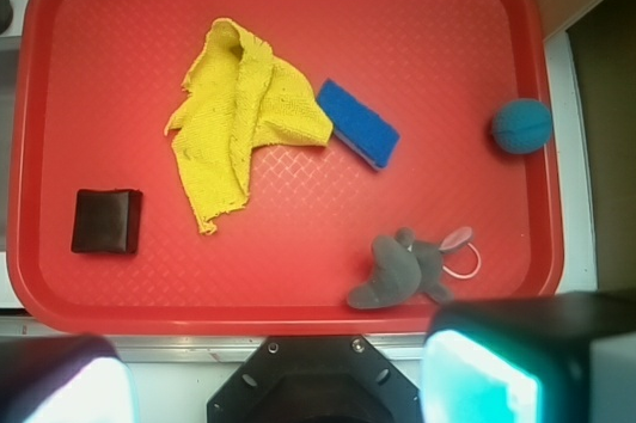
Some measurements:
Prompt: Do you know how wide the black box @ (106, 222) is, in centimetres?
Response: 4.4 cm.

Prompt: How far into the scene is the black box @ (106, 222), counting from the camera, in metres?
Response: 0.267 m.

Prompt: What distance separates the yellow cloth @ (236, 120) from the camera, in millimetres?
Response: 277 mm.

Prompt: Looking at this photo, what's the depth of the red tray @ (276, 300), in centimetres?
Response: 28.6 cm.

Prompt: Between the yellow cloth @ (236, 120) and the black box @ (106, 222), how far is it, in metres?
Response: 0.114 m.

